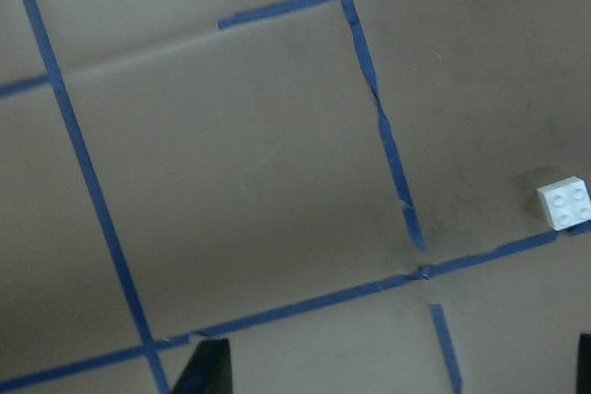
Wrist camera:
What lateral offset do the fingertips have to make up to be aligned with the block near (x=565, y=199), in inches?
Around 5.8 inches to the right.
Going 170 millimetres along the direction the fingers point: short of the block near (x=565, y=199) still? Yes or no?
yes
